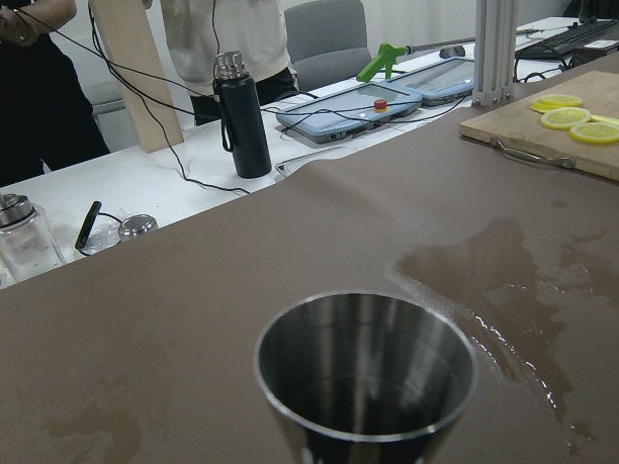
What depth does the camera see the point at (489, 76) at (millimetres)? 731
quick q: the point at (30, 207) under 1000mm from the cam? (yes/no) Yes
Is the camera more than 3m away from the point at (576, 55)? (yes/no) No
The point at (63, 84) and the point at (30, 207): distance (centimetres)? 98.1
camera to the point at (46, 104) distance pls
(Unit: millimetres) 1340
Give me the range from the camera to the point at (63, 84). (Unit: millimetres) 1359
